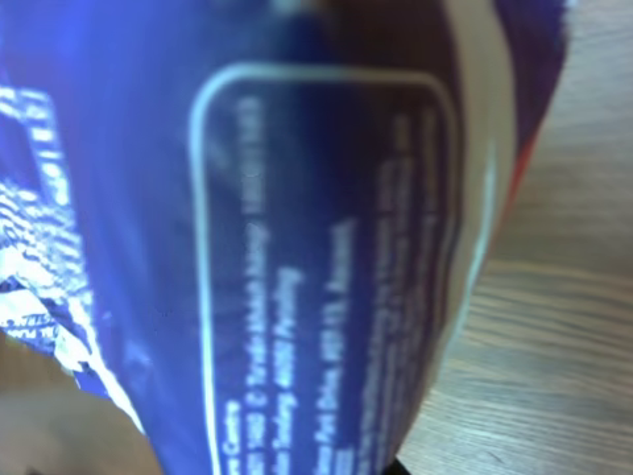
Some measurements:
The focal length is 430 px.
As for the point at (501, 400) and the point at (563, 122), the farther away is the point at (501, 400).
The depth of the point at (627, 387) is 224 mm.
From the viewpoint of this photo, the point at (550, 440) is 247 mm away.
